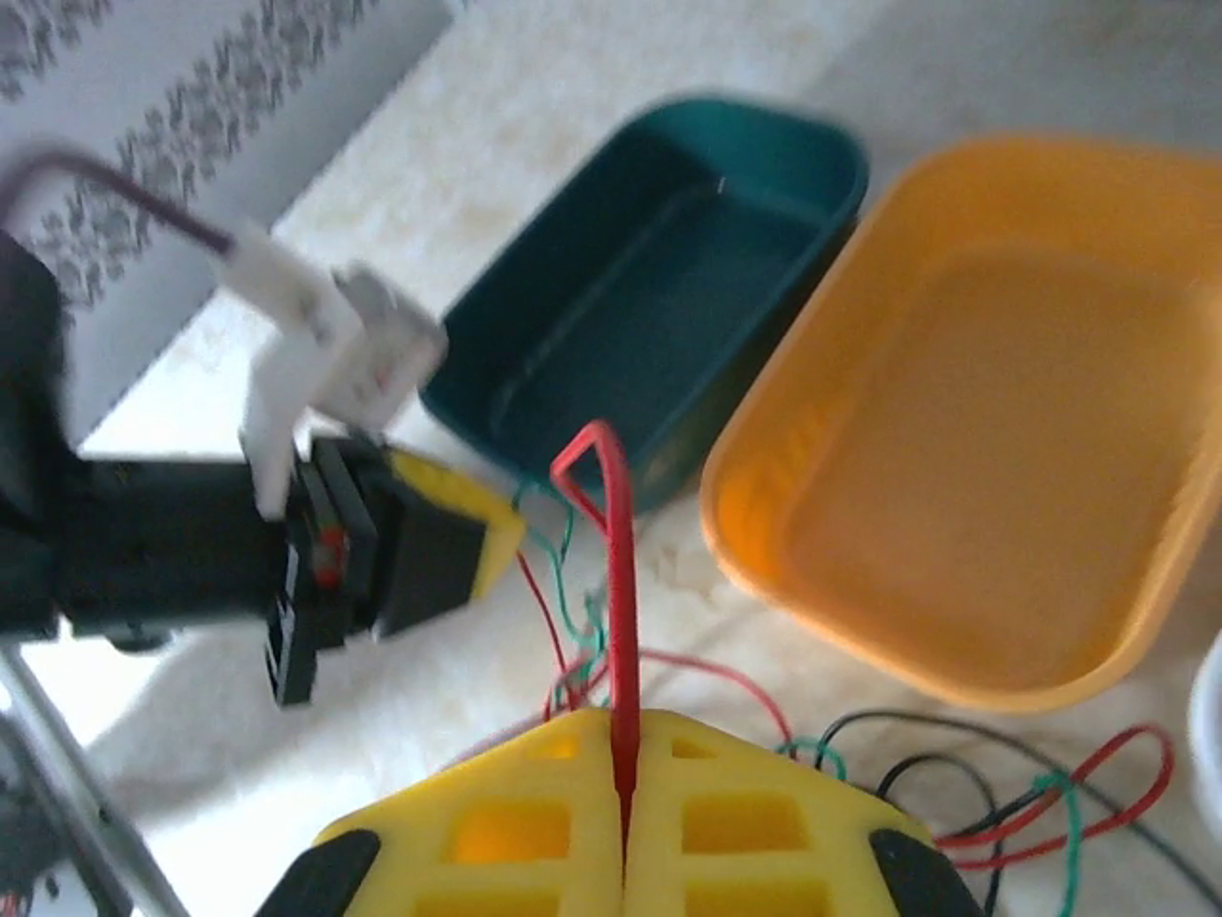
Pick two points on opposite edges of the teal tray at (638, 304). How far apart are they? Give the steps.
Physical span ≈ 24.2 cm
Opposite edges: (520, 474), (757, 105)
Span in the image = √((757 − 520)² + (474 − 105)²) = 439 px
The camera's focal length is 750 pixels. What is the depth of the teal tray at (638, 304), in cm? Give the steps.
Depth = focal length × physical span ÷ span in the image = 750 × 24.2 ÷ 439 = 41.3 cm
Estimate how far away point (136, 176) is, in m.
0.626
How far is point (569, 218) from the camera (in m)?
0.438
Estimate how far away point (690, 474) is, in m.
0.379
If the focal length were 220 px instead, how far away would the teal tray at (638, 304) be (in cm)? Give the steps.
Depth = focal length × physical span ÷ span in the image = 220 × 24.2 ÷ 439 = 12.1 cm
